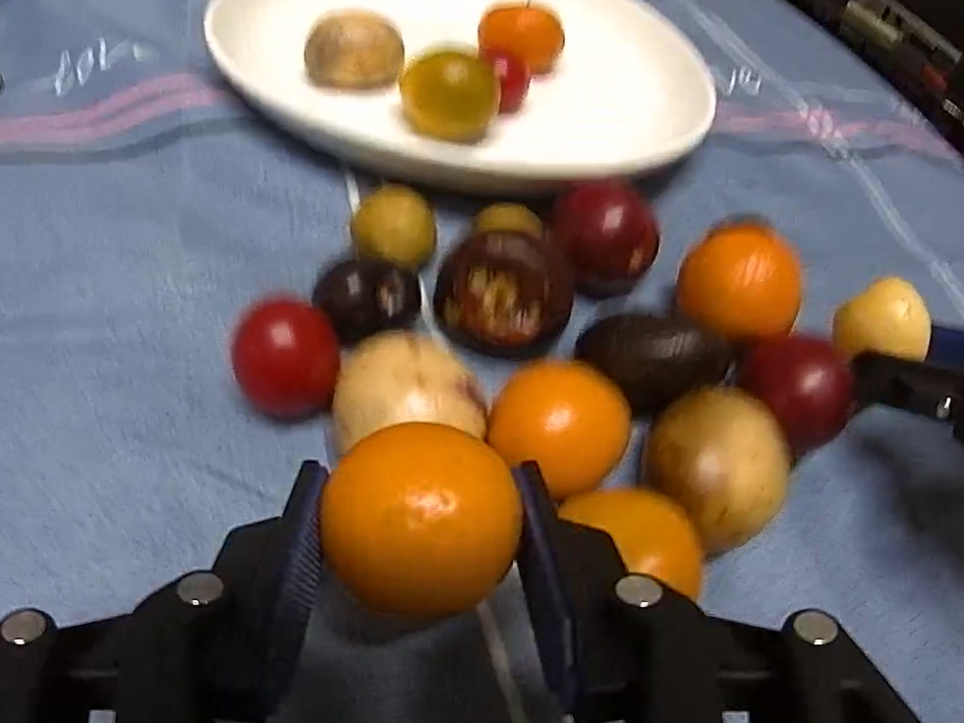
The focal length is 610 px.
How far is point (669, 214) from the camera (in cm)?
24.1
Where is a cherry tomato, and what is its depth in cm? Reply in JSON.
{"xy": [512, 73], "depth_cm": 24.9}
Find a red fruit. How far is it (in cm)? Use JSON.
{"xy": [282, 343], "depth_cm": 14.9}
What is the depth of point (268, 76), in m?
0.258
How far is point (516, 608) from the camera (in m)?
0.138
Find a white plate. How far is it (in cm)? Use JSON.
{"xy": [626, 104], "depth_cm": 28.6}
